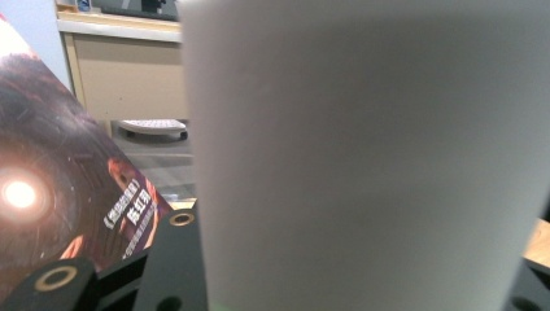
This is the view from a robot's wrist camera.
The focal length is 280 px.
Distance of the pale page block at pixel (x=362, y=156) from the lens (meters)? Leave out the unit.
0.048
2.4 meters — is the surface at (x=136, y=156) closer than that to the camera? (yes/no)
yes
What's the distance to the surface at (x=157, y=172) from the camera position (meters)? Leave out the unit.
1.440
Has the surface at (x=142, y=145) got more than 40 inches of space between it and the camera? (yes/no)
yes
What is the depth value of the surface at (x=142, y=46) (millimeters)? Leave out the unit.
1126
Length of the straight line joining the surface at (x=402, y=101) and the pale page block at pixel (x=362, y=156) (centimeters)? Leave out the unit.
1.1
